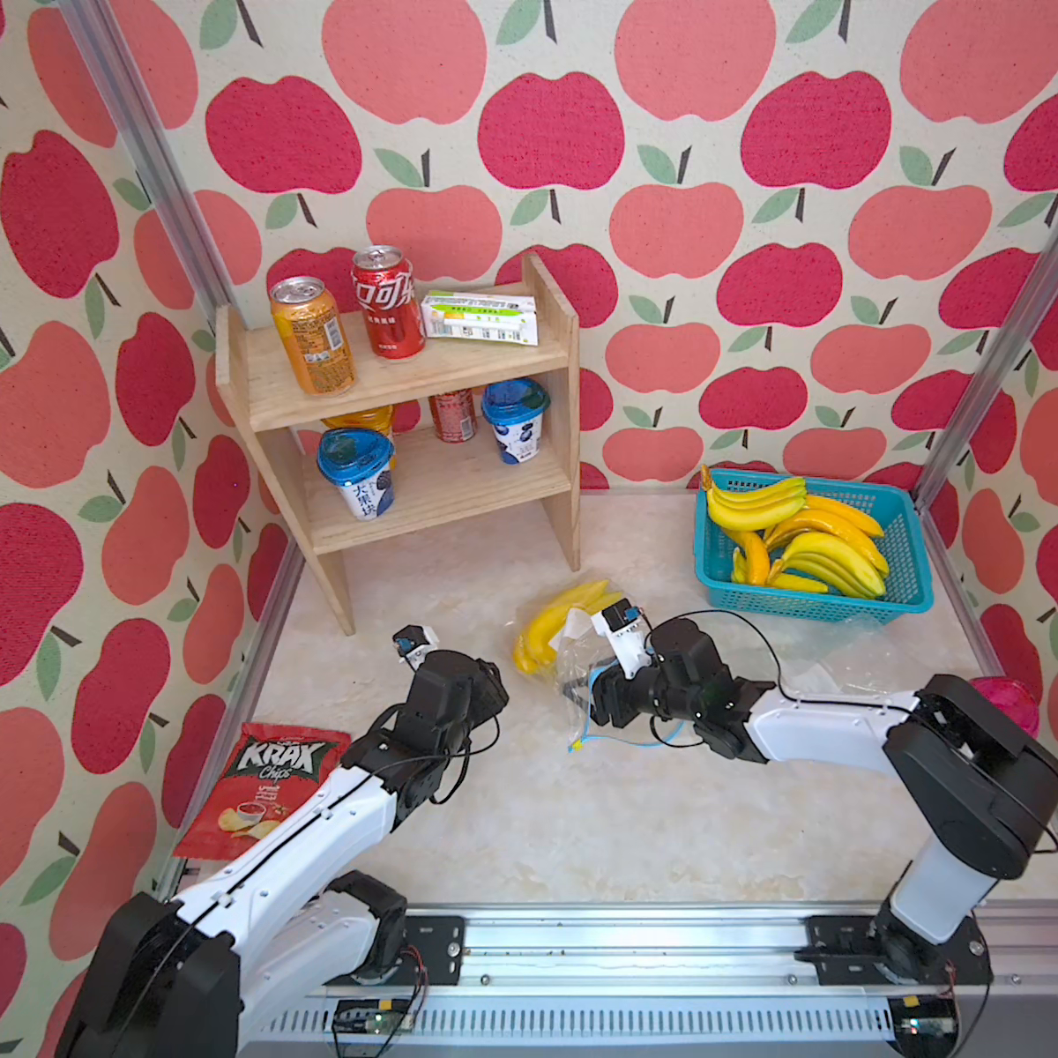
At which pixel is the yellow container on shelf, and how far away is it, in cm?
(378, 419), 89.3 cm
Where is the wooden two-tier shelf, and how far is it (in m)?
(437, 485), 0.955 m
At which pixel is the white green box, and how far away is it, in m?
(508, 318), 0.775 m
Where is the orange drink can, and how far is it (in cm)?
(304, 311), 65.4 cm
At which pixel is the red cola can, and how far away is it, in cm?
(384, 280), 70.2 cm
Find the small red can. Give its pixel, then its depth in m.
(455, 413), 0.954 m
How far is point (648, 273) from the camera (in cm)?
95.8
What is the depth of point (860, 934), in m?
0.76
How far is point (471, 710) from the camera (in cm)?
75.3
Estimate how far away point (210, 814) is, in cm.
81.5
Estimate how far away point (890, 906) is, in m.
0.65
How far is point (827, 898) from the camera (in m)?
0.80
